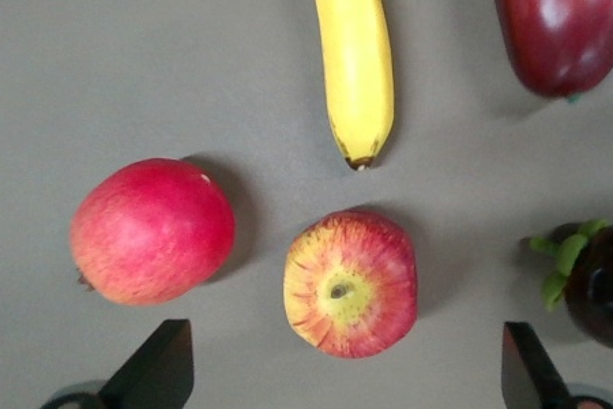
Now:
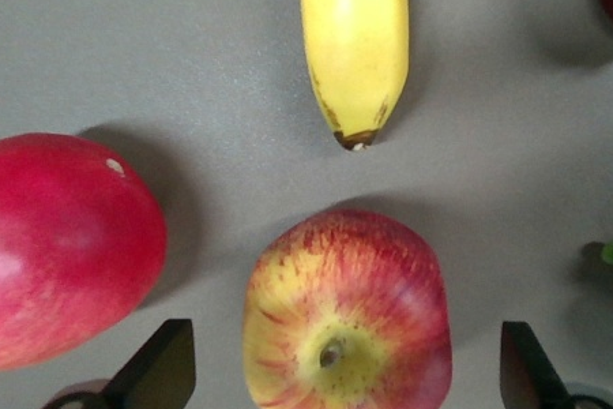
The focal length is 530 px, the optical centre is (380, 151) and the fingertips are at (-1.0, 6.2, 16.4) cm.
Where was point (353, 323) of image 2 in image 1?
[351, 272]
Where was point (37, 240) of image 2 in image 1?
[165, 218]
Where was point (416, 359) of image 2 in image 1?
[390, 294]
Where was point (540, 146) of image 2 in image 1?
[486, 170]
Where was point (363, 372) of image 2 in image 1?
[357, 305]
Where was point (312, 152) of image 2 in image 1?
[332, 173]
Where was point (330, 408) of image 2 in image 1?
[337, 326]
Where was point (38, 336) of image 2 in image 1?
[162, 278]
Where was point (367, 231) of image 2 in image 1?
[362, 218]
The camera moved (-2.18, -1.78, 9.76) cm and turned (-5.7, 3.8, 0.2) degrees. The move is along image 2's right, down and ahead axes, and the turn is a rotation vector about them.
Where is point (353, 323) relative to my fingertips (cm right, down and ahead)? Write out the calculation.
In image 1: (351, 272)
Lens distortion: small
Without the rotation = (351, 272) rotated by (5.7, -3.8, -0.2) degrees = (317, 218)
Parallax in y = 218 - 323 = -105 px
Pixels from centre = 218 - 151 = 67 px
Depth = (focal length · move down - pixels from centre · move ahead) / parallax = (530 · (-1.78) - 67 · 9.76) / (-105) = (-943.4 - 653.92) / (-105) = -1597.32 / (-105) = 15.2 cm
Right of the camera = (x - centre x) · depth / focal length = (353 - 380) · 15.2 / 530 = -0.8 cm
Down from the camera = (y - centre y) · depth / focal length = (323 - 151) · 15.2 / 530 = 4.9 cm
Offset = (right, down, depth) - fingertips = (-0.8, 4.9, 15.2) - (-1.0, 6.2, 16.4) = (0.2, -1.3, -1.2) cm
If I closed now, would that point be between the fingertips? maybe
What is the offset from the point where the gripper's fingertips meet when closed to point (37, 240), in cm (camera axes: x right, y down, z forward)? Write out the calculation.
In image 1: (165, 218)
Lens distortion: small
Without the rotation = (165, 218) rotated by (5.7, -3.8, -0.2) degrees = (125, 167)
Parallax in x = 125 - 37 = 88 px
Pixels from centre = 125 - 380 = -255 px
Depth = (focal length · move right - pixels from centre · move ahead) / parallax = (530 · (-2.18) - (-255) · 9.76) / 88 = (-1155.4 - (-2488.8)) / 88 = 1333.4 / 88 = 15.2 cm
Right of the camera = (x - centre x) · depth / focal length = (37 - 380) · 15.2 / 530 = -9.8 cm
Down from the camera = (y - centre y) · depth / focal length = (240 - 151) · 15.2 / 530 = 2.6 cm
Offset = (right, down, depth) - fingertips = (-9.8, 2.6, 15.2) - (-1.0, 6.2, 16.4) = (-8.8, -3.6, -1.2) cm
If I closed now, would that point be between the fingertips? no
